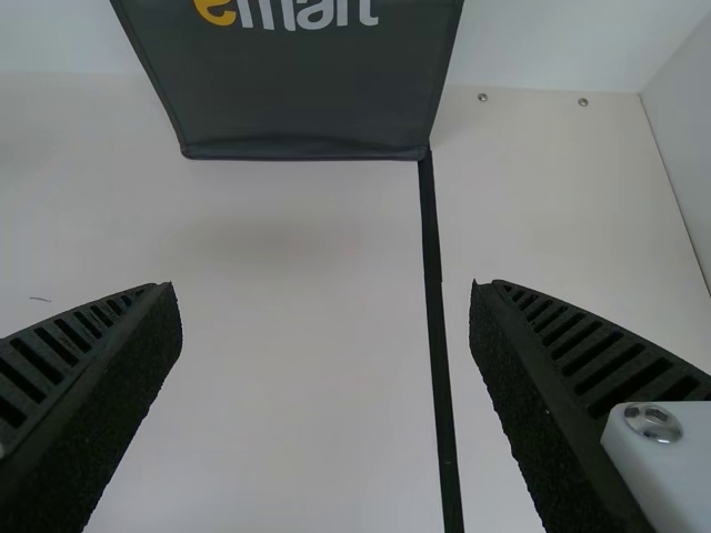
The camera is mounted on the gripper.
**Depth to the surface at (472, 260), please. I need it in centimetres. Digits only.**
48.7

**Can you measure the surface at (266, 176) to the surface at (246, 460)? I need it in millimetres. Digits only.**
311

